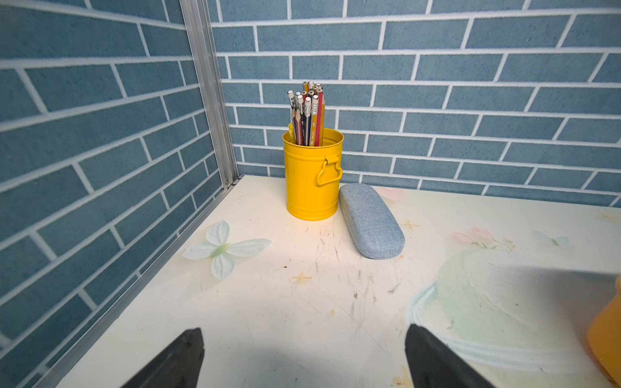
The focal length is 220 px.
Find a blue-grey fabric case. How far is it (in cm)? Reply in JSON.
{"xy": [376, 232], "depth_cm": 28.0}
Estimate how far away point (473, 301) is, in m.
0.240
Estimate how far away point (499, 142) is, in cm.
38.5
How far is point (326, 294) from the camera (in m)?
0.247
